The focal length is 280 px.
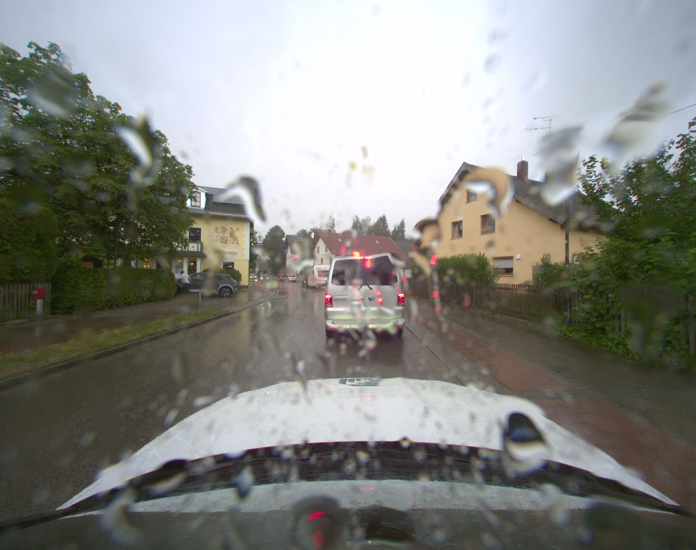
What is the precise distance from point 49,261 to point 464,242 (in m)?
19.5

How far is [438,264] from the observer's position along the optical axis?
45.0ft

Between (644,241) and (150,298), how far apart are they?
18055mm

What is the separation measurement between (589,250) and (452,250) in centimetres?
1345

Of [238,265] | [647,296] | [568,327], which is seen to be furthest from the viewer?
[238,265]

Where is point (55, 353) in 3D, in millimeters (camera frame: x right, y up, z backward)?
(-5508, -1454, -5419)

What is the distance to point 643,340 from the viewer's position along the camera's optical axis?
4.34 meters

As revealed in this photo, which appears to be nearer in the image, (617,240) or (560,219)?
(617,240)

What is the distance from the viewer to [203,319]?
1010 cm

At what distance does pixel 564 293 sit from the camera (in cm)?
586

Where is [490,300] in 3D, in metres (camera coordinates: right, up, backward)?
(4.90, -0.87, -9.26)

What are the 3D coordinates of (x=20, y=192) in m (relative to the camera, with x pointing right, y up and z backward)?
(-11.51, 2.86, -10.14)

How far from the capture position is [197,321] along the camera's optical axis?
31.6 feet

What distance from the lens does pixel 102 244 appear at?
10.2m

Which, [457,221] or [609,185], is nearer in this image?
[609,185]

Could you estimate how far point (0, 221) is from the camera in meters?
7.35

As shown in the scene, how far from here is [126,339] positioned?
6.63 m

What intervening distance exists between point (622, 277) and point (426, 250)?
17146 mm

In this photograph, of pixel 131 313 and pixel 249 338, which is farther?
pixel 249 338

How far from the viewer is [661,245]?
14.9 feet

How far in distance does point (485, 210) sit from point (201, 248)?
74.9 ft

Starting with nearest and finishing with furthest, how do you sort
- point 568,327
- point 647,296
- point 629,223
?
1. point 647,296
2. point 629,223
3. point 568,327

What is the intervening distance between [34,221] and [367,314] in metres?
9.73
